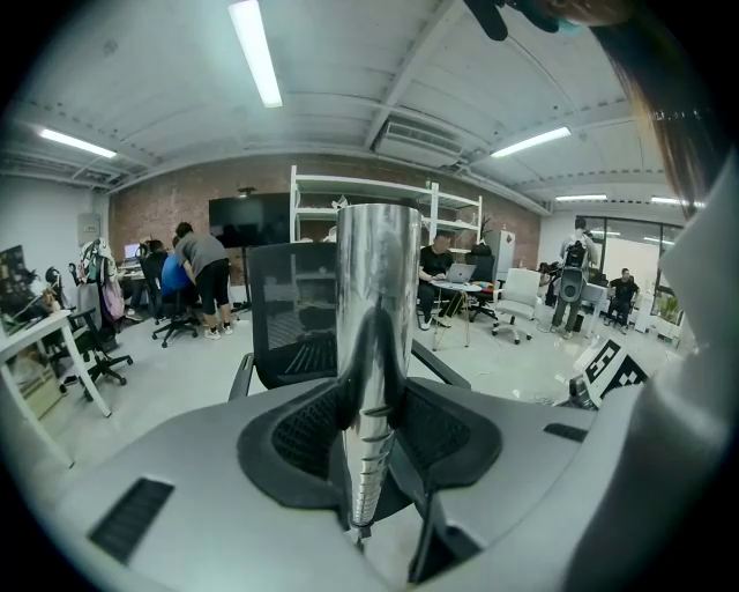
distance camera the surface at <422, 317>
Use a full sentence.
The surface at <422, 317> sits 2.36 m from the camera.
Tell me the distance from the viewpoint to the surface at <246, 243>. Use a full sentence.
The camera depth at the surface at <246, 243> is 2.13 m.
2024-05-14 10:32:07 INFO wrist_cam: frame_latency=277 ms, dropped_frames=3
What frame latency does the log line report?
The log line reports a frame latency of 277 ms.
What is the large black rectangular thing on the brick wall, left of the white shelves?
A TV or display screen
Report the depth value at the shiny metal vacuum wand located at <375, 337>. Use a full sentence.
From the look of it, the shiny metal vacuum wand located at <375, 337> is 0.07 m from the camera.
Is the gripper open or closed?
The gripper looks closed around a shiny metal tube.
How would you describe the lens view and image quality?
Wide fisheye view with dark corners, slightly soft
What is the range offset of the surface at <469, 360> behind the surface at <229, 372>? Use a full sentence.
The depth of the surface at <469, 360> exceeds that of the surface at <229, 372> by 0.34 m.
